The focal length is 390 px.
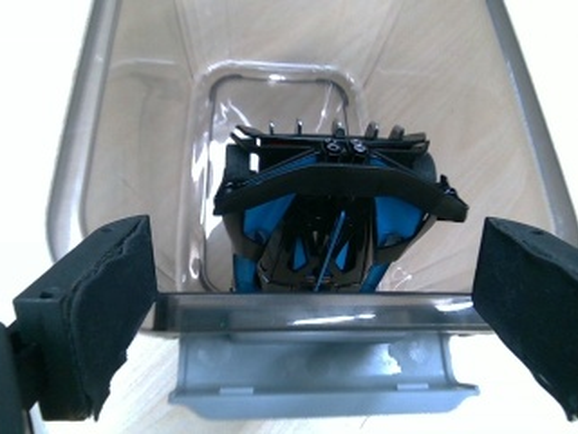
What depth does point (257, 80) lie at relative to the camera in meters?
0.30

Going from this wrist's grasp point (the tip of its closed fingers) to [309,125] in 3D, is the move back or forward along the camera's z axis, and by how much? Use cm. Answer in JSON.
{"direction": "forward", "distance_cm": 17.7}

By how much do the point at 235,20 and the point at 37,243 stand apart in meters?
0.23

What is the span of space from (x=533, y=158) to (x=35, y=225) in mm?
265

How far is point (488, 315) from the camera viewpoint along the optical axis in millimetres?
91

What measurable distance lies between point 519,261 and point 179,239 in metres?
0.20

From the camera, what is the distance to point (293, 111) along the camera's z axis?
29.5 centimetres

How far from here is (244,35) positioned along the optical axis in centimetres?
31.9

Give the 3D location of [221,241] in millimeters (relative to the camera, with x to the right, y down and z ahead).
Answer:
(-43, 15, 246)

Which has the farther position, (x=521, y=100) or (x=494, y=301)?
(x=521, y=100)

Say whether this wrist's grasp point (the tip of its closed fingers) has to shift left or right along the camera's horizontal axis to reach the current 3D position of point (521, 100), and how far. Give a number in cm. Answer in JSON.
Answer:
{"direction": "right", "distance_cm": 8.0}

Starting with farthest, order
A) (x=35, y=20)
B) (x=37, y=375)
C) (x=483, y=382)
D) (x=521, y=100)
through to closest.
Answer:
(x=35, y=20) → (x=483, y=382) → (x=521, y=100) → (x=37, y=375)

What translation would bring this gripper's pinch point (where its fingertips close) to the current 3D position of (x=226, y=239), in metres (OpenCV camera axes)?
(-0.046, 0.007, 0.133)

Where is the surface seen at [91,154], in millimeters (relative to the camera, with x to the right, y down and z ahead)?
(-63, -20, 123)

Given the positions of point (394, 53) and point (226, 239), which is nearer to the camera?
point (226, 239)

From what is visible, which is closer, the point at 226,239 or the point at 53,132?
the point at 226,239

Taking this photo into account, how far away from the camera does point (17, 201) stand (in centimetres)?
24.4

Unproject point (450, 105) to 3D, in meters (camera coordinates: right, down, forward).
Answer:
(0.127, -0.088, 0.311)

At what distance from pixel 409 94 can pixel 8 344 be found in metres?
0.31

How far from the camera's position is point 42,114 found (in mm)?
272

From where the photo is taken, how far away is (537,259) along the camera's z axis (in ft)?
0.25

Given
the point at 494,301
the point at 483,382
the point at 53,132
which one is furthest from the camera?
the point at 53,132

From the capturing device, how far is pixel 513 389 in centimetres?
22.9

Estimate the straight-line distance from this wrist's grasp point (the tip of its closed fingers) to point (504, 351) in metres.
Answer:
0.19

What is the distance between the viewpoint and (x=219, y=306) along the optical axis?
0.10 meters

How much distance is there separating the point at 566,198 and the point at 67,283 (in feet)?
0.49
